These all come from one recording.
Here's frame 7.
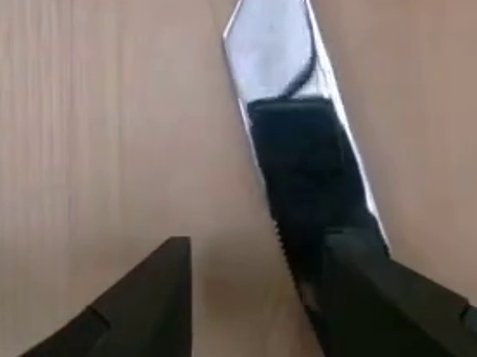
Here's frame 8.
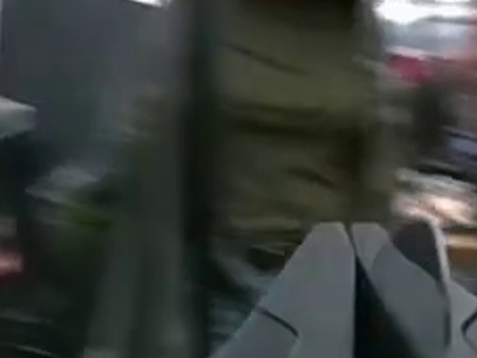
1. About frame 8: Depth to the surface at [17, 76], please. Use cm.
211.9 centimeters.
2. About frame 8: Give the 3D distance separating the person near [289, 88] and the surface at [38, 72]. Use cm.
132.2 centimeters.
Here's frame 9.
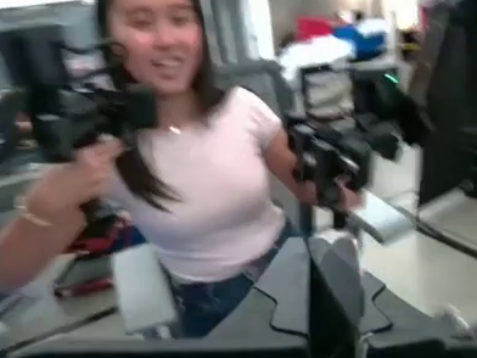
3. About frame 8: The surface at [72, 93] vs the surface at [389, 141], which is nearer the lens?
The surface at [389, 141].
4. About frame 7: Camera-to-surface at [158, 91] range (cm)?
11.4 centimeters.
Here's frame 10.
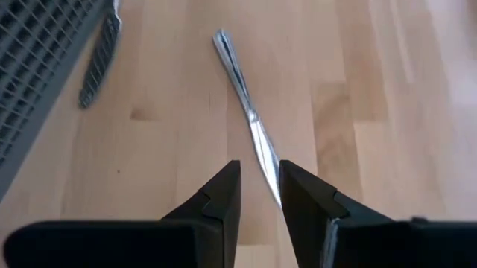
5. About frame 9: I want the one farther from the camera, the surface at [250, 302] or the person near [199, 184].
The person near [199, 184].
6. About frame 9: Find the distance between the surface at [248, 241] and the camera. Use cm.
83.3 centimeters.
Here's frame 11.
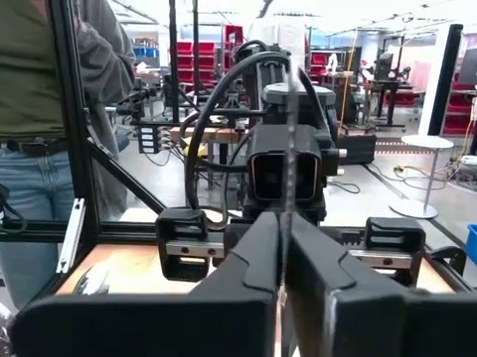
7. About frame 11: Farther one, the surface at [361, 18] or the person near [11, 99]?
The surface at [361, 18].
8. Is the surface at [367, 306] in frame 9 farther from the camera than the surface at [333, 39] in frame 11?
No.
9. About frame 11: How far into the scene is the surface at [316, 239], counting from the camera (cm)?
8.3 centimeters.
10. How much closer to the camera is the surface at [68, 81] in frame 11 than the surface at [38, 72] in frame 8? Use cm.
159.6 centimeters.
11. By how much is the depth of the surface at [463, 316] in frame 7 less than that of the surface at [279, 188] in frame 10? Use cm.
16.1 centimeters.
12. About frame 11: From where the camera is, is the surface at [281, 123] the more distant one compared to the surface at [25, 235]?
No.
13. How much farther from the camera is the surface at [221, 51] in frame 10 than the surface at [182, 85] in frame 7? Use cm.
15.1 centimeters.
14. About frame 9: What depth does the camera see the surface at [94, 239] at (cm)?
248.1 centimeters.
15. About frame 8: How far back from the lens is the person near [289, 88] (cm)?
110.2 centimeters.
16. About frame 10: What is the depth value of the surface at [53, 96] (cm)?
22.4 centimeters.
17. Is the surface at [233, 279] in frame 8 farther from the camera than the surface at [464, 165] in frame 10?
Yes.
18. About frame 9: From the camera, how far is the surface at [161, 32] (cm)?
59.8 centimeters.
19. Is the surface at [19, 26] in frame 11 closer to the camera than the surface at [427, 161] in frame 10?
No.
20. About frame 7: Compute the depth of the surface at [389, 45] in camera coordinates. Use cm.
11.7 centimeters.
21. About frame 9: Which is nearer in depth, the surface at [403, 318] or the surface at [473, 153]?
The surface at [403, 318].
